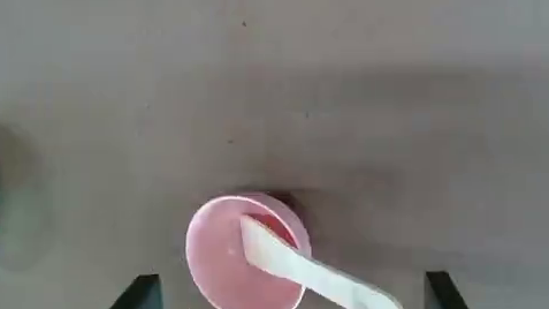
[request] Advance the TCP 600 mm along its approach direction: would it remain short of the pink bowl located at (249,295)?
[reply] nope
[request] the move, not forward, that aims the claw at the pink bowl in mm? Answer in a sentence.
[reply] 60 mm to the left and 141 mm down should do it.
